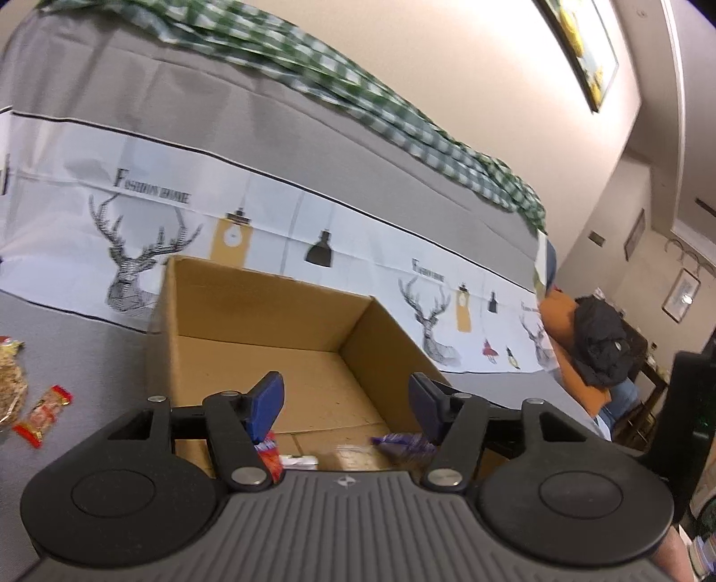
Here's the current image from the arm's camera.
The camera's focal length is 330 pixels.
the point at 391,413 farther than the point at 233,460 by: 34 cm
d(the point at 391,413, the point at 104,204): 50 cm
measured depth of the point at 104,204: 38 cm
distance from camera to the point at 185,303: 32 cm
